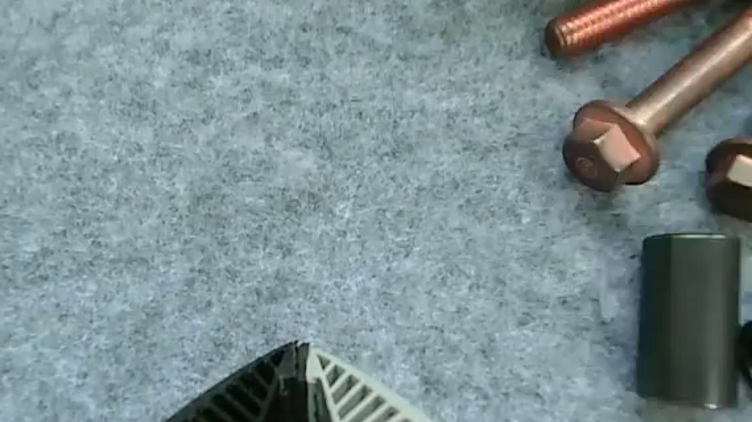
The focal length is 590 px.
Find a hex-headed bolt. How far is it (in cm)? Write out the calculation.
Pixel: (730, 158)
Edge pixels: (728, 140), (728, 214)
Apparent size = 214 - 140 = 74 px
Physical size ~ 1.5 cm
Depth = focal length * physical size / apparent size = 590 * 1.5 / 74 = 12.0 cm
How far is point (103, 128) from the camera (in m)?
0.137
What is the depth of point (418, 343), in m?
0.133
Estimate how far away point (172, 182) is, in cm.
13.6
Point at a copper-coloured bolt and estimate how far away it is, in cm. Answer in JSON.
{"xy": [644, 0], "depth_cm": 12.9}
